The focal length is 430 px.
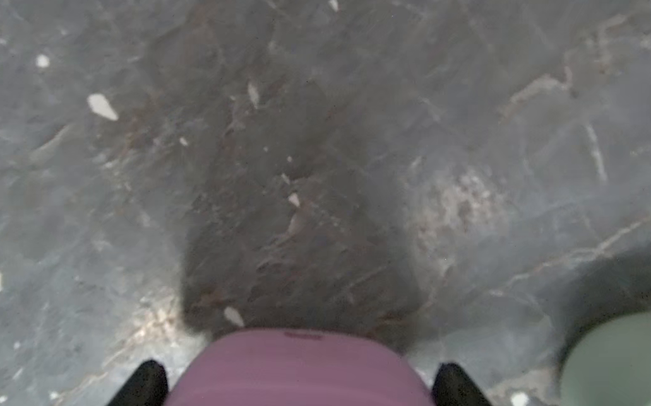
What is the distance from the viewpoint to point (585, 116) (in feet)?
0.317

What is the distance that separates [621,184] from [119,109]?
0.116 meters

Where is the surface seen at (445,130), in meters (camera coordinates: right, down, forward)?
(0.026, -0.016, 0.096)

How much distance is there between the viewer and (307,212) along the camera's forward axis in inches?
3.98

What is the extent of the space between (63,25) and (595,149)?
120mm

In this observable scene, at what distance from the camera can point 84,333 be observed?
0.359 feet

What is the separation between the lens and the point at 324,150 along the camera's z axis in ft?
0.314

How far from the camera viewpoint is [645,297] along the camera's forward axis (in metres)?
0.115

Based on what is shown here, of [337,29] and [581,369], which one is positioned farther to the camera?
[581,369]

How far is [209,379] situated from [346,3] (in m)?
0.074

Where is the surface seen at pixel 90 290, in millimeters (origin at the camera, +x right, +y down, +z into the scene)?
(-58, 20, 105)

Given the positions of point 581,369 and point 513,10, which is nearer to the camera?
point 513,10

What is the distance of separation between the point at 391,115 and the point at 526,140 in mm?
31

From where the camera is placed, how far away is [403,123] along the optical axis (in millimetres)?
95

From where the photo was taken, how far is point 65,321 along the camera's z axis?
4.25 inches

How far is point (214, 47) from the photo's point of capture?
0.086 meters

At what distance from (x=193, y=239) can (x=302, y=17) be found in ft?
0.179

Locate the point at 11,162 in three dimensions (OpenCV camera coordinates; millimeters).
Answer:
(-71, -9, 92)

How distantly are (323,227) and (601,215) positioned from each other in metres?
0.066

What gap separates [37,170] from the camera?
0.305ft
